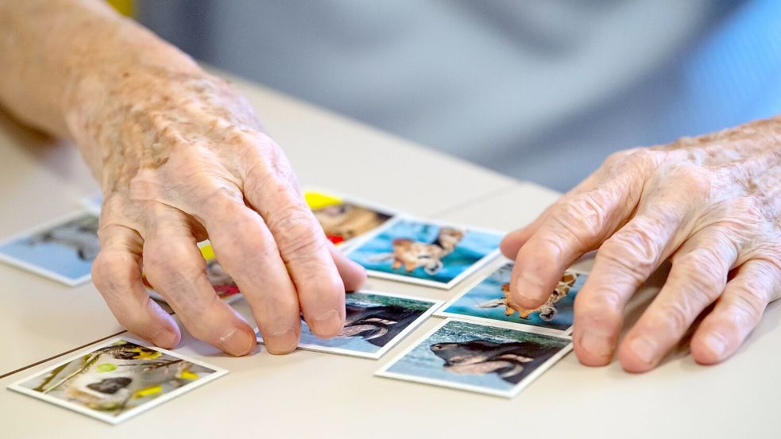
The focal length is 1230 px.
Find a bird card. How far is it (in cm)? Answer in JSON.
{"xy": [117, 380], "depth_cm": 43.9}
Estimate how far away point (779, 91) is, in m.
0.60
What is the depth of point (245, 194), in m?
0.47
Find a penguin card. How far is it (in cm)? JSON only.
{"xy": [478, 358], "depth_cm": 43.7}
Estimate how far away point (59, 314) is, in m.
0.50
